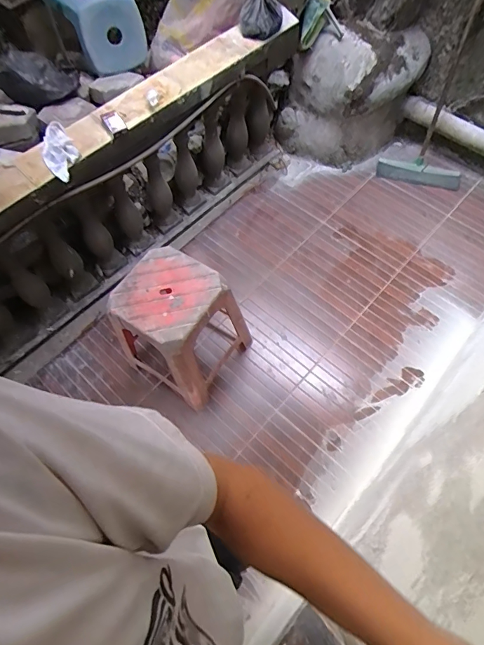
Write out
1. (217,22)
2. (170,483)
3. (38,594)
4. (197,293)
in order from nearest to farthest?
(38,594) → (170,483) → (197,293) → (217,22)

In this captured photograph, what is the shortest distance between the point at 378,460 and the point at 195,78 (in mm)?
1432

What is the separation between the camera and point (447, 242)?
5.638ft

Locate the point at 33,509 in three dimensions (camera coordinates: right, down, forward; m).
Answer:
(-0.097, 0.087, 0.188)

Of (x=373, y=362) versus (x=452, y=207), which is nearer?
(x=373, y=362)

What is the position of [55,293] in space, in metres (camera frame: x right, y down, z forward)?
(-0.722, -0.112, 1.560)

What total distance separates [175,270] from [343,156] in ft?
3.85

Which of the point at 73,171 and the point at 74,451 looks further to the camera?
the point at 73,171

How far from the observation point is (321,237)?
178.9cm

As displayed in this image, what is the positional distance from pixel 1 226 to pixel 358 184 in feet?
5.03

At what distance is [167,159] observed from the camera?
5.601 feet

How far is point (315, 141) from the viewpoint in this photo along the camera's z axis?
1880 mm

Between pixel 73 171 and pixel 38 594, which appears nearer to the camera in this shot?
pixel 38 594

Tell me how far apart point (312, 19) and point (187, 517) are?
1.86 m

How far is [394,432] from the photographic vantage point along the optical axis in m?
1.40

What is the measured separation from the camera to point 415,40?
5.222 feet

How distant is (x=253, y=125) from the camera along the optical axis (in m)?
1.79

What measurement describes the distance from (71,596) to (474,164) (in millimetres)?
2173

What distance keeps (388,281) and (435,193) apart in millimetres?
523

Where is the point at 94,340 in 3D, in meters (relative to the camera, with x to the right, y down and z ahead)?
(-0.590, 0.072, 1.616)

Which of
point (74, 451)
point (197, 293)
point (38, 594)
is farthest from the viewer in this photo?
point (197, 293)

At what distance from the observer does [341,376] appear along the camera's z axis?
1511mm

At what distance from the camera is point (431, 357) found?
152.9 centimetres
